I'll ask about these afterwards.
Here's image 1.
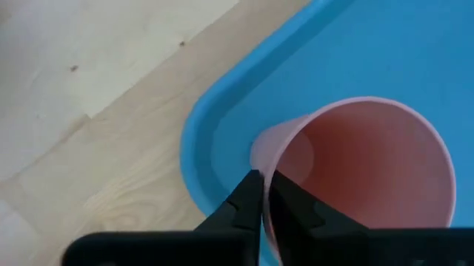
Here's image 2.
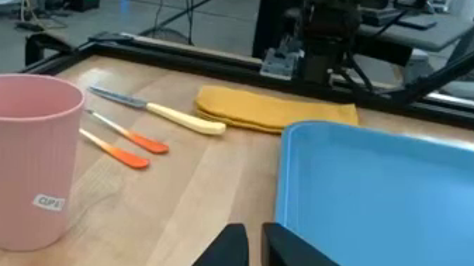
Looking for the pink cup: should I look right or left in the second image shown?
Left.

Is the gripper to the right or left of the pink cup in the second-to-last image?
Left.

